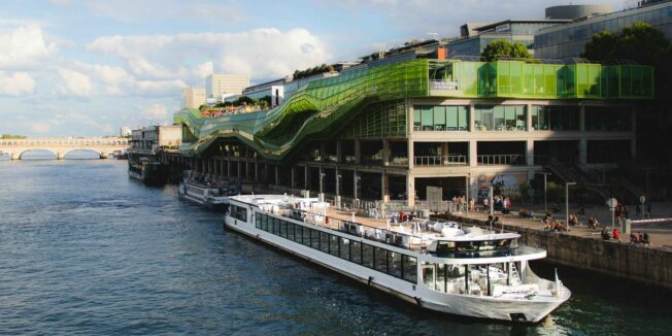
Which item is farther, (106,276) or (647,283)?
(106,276)

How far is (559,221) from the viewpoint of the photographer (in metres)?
57.1

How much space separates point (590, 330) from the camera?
1465 inches

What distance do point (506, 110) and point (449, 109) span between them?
6770 millimetres

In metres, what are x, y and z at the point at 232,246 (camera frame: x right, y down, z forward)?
(-9.61, 7.31, 65.60)

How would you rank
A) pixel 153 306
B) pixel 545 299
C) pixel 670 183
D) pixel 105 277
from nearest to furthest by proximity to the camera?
pixel 545 299 < pixel 153 306 < pixel 105 277 < pixel 670 183

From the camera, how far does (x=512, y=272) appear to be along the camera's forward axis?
40105mm

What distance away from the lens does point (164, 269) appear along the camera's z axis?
2179 inches

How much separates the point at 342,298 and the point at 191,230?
36.0 metres

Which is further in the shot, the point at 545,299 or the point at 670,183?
the point at 670,183

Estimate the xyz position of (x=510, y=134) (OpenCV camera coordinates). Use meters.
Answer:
(19.07, -3.66, 77.53)

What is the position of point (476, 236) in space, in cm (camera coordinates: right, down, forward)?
(809, 394, 4083)

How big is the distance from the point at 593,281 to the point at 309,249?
21.2m

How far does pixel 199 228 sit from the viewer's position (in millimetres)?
79222

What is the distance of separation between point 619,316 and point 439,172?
3623cm

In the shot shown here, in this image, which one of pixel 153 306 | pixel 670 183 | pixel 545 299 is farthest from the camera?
pixel 670 183

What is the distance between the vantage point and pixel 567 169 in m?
77.1

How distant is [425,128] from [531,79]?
42.9ft

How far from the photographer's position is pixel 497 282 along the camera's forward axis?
3947 cm

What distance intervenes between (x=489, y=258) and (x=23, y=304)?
29.1 m

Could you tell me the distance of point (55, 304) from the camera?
44758 mm

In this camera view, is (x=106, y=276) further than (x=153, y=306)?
Yes

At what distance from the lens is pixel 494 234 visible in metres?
41.1
